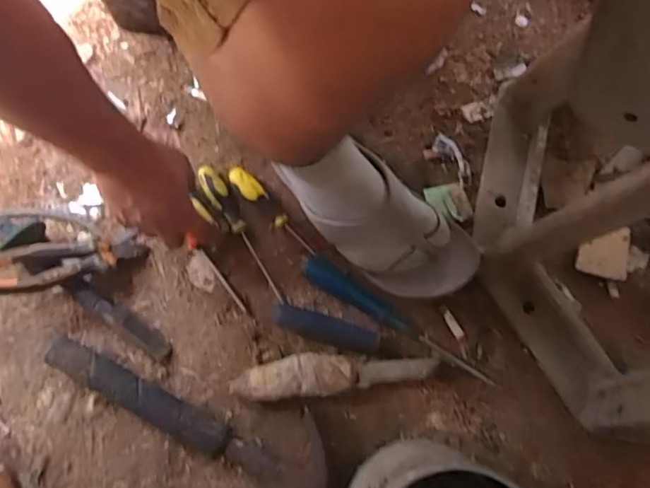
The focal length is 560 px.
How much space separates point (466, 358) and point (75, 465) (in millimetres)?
422

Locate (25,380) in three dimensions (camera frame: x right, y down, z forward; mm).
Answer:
(-314, 143, 583)

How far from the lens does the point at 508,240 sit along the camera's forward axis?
0.61 metres

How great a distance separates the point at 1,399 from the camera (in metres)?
0.58

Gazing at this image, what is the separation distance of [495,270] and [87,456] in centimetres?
46.9

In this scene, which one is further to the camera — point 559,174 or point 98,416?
point 559,174

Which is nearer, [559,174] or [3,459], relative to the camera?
[3,459]

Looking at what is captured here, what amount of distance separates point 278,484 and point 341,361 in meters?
0.14

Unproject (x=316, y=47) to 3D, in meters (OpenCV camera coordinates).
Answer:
(-0.003, -0.062, 0.177)

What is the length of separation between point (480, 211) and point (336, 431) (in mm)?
288

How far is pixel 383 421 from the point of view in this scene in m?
0.58

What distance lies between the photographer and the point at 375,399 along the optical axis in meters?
0.59

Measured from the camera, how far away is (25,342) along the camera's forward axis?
59.3cm

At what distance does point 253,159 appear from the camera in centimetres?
63.8

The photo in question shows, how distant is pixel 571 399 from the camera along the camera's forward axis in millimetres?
577

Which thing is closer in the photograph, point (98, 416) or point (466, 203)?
point (98, 416)

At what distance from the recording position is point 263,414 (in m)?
0.58

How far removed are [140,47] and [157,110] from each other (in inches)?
3.33

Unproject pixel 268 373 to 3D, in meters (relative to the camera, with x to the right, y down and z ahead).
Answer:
(-0.057, 0.131, 0.560)

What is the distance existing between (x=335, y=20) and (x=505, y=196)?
0.50m

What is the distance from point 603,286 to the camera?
615 millimetres
